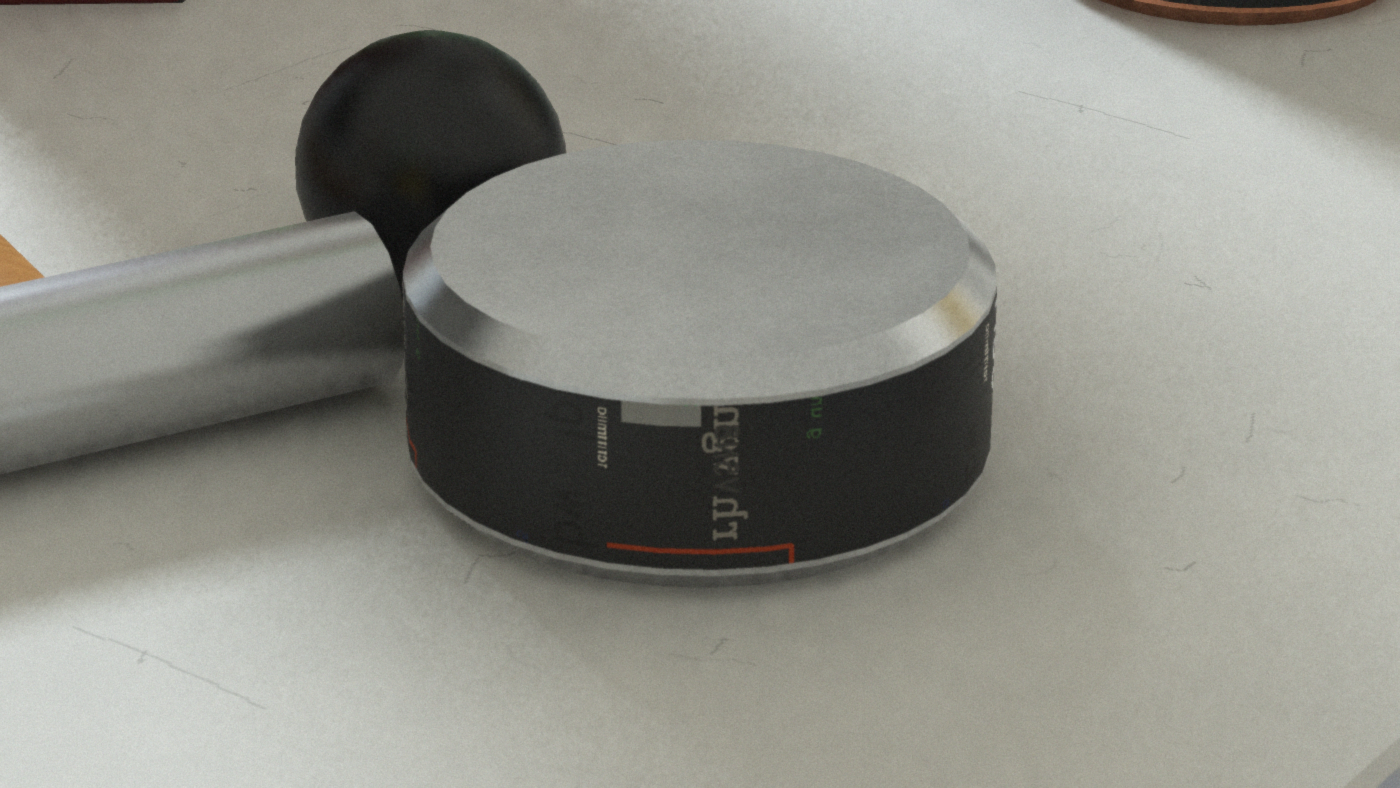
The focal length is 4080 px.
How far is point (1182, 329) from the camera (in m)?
0.64
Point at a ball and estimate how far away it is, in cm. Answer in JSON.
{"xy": [418, 132], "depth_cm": 62.1}
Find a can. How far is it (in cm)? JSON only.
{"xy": [699, 361], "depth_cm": 54.8}
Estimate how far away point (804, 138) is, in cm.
71.0
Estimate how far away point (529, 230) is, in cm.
58.6
